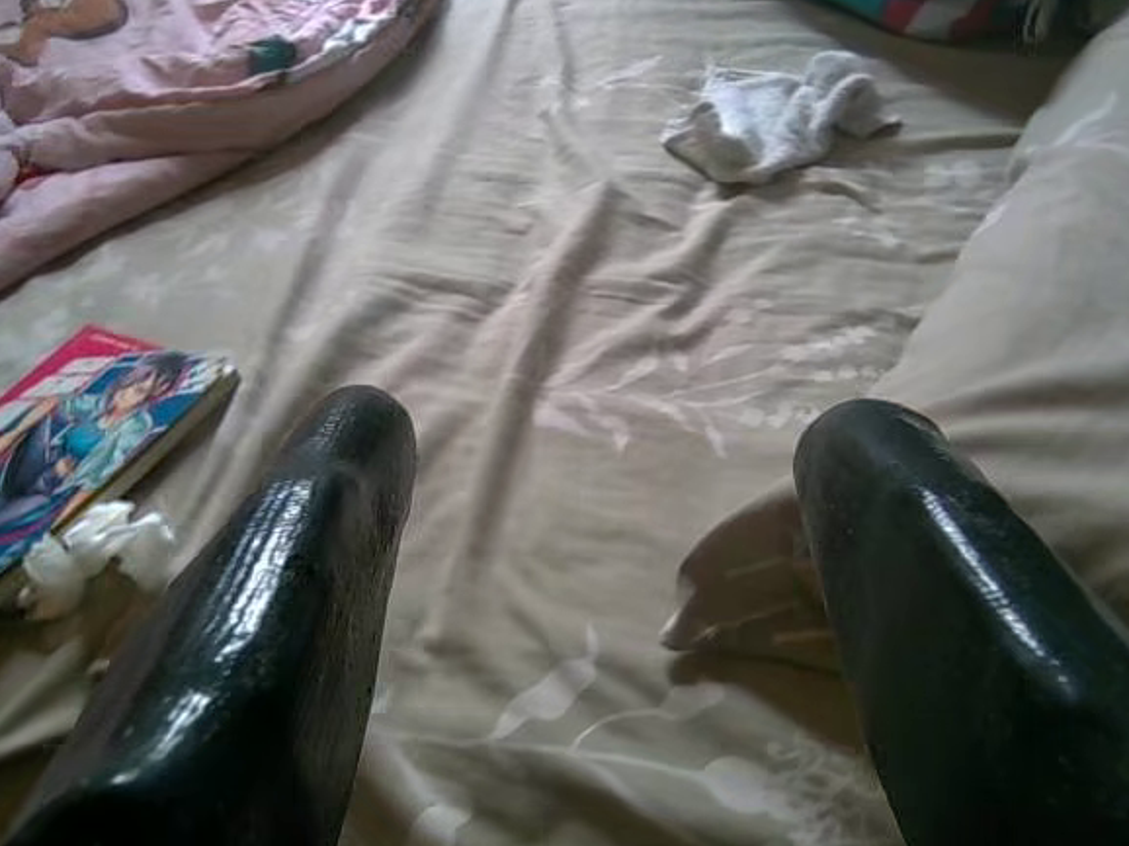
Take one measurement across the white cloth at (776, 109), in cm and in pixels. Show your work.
Real size: about 17.2 cm
Edge pixels: (675, 154), (866, 70)
Apparent size = sqrt((866 - 675)^2 + (154 - 70)^2) = 209 px
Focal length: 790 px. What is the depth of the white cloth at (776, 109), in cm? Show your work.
Depth = focal length * real size / apparent size = 790 * 17.2 / 209 = 65.0 cm
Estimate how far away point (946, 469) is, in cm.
7.8
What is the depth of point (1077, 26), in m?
0.656
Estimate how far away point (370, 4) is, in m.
0.780
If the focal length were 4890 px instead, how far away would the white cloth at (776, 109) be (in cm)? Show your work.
Depth = focal length * real size / apparent size = 4890 * 17.2 / 209 = 402.4 cm
